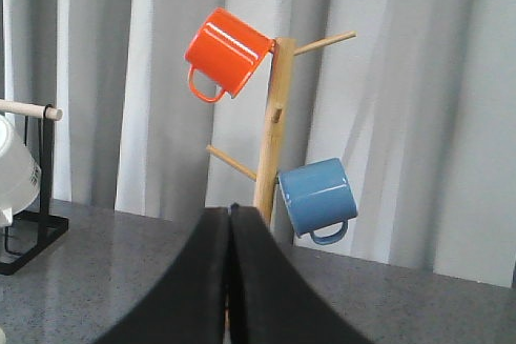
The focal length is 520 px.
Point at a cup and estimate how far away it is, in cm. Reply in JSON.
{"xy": [316, 191], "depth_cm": 53.0}
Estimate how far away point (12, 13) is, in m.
0.76
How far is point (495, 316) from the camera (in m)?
0.60
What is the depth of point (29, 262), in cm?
60.4
